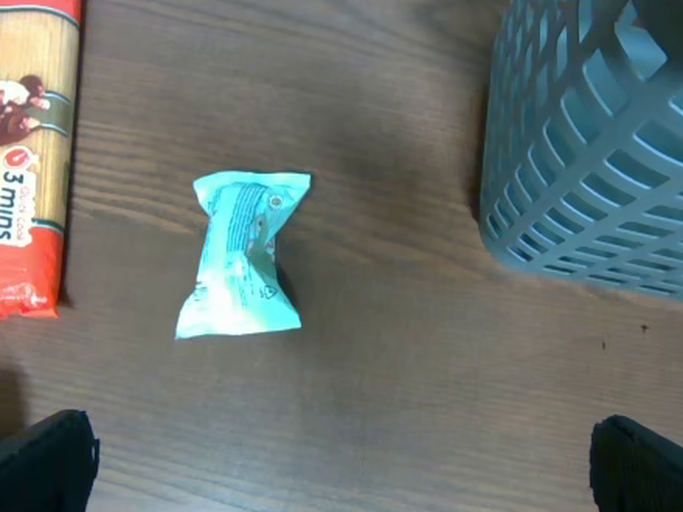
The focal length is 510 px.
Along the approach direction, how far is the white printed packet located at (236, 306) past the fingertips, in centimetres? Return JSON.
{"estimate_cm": 20.7}
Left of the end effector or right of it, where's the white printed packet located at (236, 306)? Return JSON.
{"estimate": "left"}
